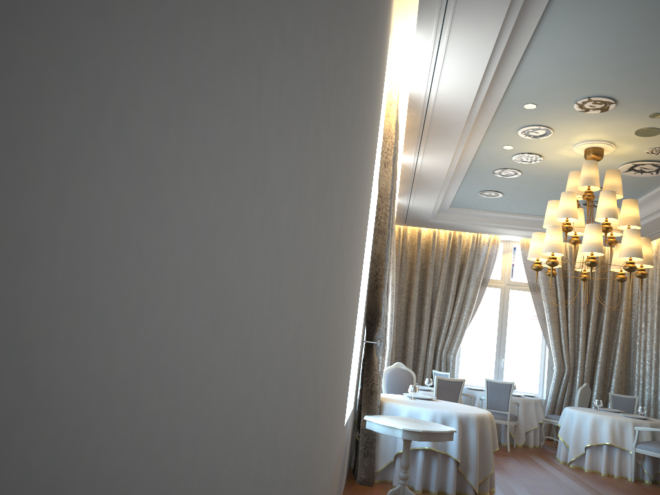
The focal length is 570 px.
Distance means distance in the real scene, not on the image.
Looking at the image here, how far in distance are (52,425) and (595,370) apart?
12904 mm

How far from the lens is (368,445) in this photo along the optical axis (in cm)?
594

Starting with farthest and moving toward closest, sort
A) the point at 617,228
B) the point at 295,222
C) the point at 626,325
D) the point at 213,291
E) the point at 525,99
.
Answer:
the point at 626,325 → the point at 617,228 → the point at 525,99 → the point at 295,222 → the point at 213,291

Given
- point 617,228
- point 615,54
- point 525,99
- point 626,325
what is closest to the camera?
point 615,54

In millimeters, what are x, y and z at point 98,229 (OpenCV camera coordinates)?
(-173, -13, 427)

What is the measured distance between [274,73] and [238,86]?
7.8 inches

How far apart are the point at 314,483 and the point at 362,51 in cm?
184

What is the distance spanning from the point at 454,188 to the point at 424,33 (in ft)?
17.5

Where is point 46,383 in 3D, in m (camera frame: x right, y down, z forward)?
(-0.19, 0.09, 0.38)

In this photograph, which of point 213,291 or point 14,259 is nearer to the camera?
point 14,259

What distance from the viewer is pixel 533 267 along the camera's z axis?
741 centimetres

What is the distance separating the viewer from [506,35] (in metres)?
4.84

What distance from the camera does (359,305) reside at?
5.91m

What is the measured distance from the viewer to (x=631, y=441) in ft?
26.6

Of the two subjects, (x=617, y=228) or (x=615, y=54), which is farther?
(x=617, y=228)

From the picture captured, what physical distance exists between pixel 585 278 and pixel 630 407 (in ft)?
13.0

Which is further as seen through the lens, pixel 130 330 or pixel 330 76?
pixel 330 76

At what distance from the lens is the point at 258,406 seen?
3.54ft

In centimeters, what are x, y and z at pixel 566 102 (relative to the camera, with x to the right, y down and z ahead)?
(263, -161, 636)

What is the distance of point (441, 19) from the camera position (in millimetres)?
4626

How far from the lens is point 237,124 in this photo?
75 centimetres

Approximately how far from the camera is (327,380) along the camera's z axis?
2505 millimetres

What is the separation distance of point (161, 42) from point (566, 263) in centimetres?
1283
